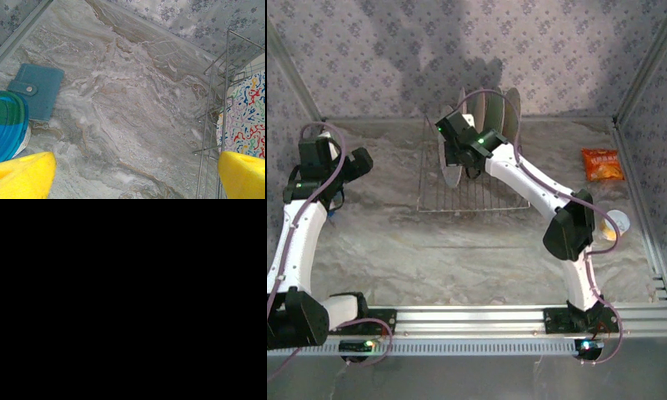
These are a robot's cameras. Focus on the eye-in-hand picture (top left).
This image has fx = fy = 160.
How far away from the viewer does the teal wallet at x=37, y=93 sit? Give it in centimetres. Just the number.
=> 29.3
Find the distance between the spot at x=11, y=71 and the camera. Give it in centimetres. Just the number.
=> 30.9
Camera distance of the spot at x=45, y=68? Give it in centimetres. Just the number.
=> 31.4
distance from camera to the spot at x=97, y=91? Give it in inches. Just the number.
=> 13.7
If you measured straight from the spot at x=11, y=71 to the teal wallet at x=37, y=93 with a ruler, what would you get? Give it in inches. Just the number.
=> 3.0
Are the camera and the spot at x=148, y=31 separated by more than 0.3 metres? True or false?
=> True.
